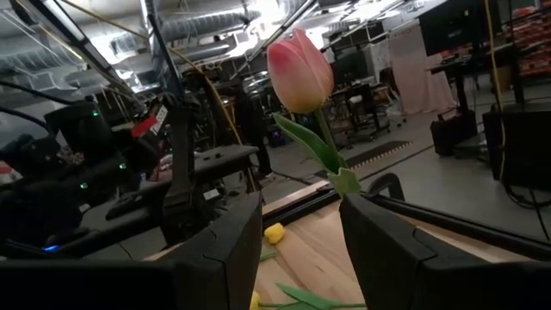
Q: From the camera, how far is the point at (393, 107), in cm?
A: 483.3 cm
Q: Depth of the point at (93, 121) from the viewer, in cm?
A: 39.8 cm
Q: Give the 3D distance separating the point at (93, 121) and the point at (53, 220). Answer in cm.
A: 14.9 cm
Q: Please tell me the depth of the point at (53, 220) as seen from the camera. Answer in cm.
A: 31.3 cm
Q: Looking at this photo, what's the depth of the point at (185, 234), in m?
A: 0.608 m
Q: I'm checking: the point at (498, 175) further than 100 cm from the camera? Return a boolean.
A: true
